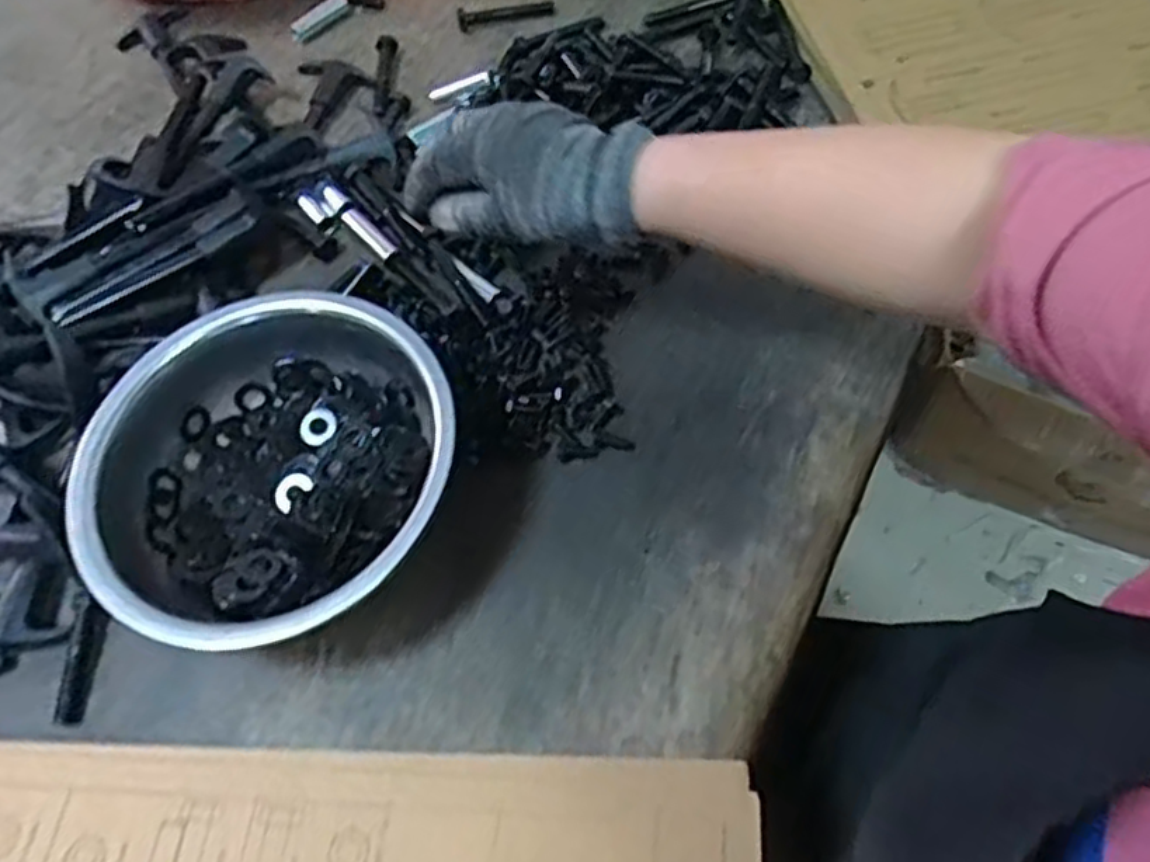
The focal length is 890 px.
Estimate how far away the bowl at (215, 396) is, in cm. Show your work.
Edges: (69, 470), (449, 470)
Real size: about 18.7 cm
Size in pixels = 449 - 69 = 380 px
Distance = focal length * real size / size in pixels = 890 * 18.7 / 380 = 43.8 cm
